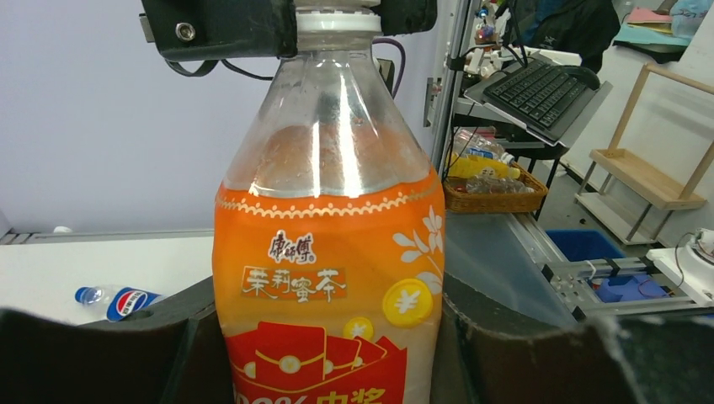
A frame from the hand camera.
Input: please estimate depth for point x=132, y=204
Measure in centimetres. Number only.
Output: 88.9
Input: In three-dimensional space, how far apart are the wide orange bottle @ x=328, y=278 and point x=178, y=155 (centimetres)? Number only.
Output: 86.1
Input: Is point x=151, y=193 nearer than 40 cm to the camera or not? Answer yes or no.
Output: no
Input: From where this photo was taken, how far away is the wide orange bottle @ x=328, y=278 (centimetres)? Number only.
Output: 7.8
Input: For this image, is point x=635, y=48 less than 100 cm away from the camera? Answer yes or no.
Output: no
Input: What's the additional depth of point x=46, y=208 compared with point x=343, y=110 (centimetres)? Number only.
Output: 78.4
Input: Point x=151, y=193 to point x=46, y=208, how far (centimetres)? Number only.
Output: 25.6
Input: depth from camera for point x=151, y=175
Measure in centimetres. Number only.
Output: 85.0
